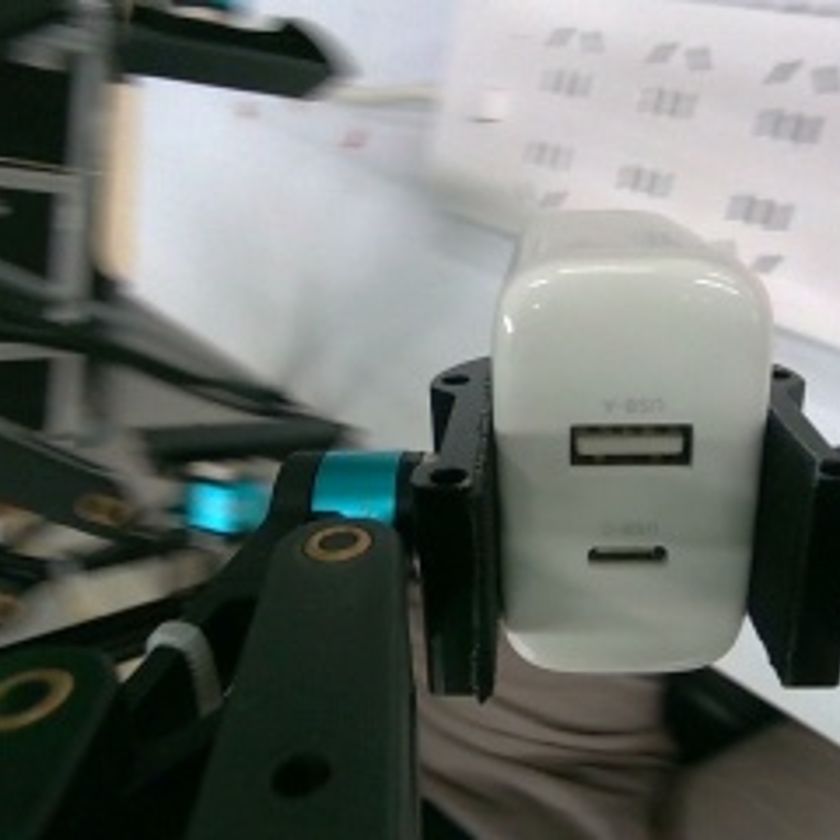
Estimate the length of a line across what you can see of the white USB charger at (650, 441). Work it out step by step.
True span ≈ 3.2 cm
Edge pixels: (498, 441), (761, 441)
Span in pixels = 761 - 498 = 263 px
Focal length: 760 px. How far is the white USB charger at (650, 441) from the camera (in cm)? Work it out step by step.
Distance from the camera = focal length × true span / span in pixels = 760 × 3.2 / 263 = 9.2 cm
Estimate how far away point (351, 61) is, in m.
0.369
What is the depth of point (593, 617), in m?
0.101
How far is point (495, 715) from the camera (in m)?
0.515
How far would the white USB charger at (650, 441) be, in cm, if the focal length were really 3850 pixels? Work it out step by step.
Distance from the camera = focal length × true span / span in pixels = 3850 × 3.2 / 263 = 46.8 cm
